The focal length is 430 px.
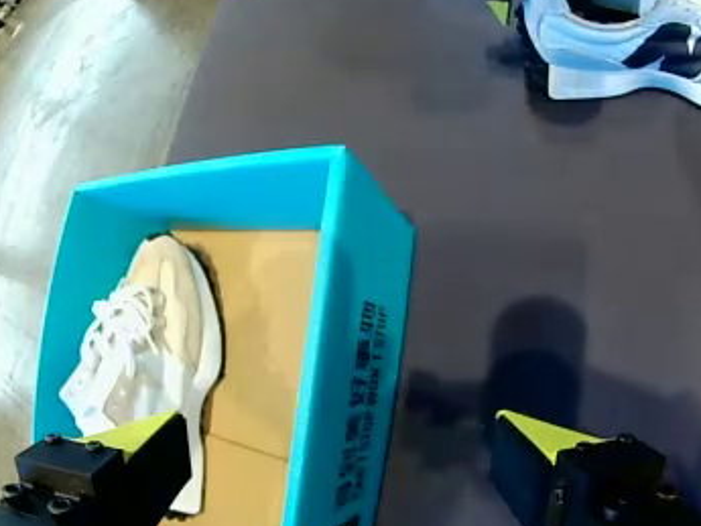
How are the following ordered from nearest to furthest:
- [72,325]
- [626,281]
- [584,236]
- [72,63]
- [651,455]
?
[651,455], [626,281], [584,236], [72,325], [72,63]

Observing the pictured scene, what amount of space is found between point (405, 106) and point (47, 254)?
245.4 centimetres

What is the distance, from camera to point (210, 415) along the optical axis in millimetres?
389

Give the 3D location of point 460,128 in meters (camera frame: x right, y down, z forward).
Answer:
(0.100, -0.121, 0.367)

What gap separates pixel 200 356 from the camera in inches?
14.71

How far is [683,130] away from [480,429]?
31.1 centimetres

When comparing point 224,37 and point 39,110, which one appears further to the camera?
point 39,110

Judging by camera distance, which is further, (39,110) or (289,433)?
(39,110)

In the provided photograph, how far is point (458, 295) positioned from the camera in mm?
333

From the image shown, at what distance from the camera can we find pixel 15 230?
2.349 m

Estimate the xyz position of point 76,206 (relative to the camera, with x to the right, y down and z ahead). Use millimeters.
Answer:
(-265, -54, 352)

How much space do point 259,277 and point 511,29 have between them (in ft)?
1.174

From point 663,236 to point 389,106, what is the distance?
280 millimetres

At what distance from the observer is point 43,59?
121.70 inches

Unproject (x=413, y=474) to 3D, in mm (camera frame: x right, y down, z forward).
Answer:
(51, 168, 310)

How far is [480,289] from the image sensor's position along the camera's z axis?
327 millimetres

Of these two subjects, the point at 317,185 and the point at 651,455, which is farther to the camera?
the point at 317,185

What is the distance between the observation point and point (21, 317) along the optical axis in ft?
6.757

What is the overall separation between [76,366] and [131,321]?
0.284ft

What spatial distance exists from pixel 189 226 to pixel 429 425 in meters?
0.315

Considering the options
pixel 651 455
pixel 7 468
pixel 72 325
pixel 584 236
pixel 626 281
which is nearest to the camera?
pixel 651 455

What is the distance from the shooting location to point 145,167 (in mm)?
1806

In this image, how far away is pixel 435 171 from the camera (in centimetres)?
36.7
